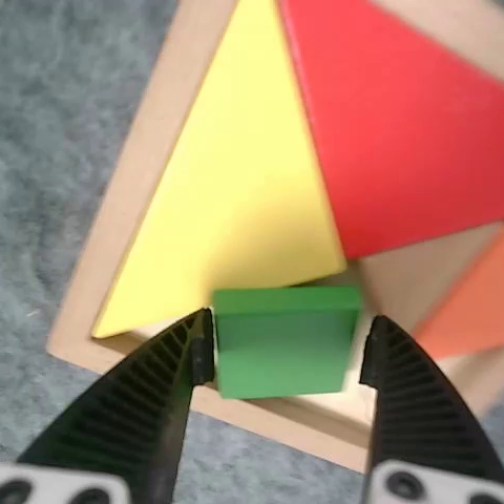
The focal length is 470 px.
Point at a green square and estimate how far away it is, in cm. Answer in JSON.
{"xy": [285, 352], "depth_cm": 13.0}
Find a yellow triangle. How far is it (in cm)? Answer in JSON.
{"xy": [238, 201], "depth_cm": 11.8}
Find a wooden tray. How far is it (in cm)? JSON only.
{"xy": [141, 179], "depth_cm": 11.4}
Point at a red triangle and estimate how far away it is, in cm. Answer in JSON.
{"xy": [416, 117], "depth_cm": 11.0}
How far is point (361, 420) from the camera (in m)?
0.152
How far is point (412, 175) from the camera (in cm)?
11.5
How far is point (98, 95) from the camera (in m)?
0.112
